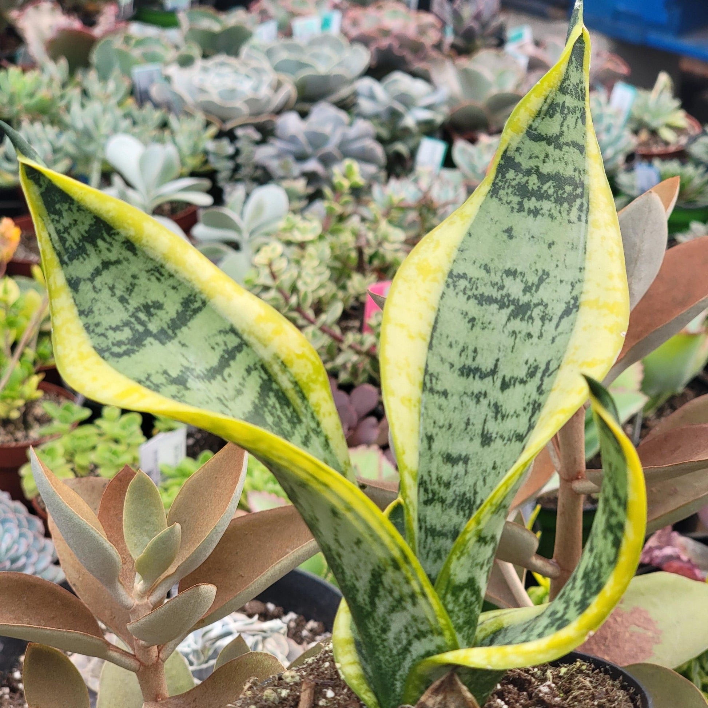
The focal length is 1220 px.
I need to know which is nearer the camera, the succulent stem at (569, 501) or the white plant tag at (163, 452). succulent stem
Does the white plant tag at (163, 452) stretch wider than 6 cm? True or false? False
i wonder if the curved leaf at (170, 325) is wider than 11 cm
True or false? False
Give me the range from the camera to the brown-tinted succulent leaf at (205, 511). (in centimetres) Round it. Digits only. 54
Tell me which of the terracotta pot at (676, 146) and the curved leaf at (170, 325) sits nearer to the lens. curved leaf
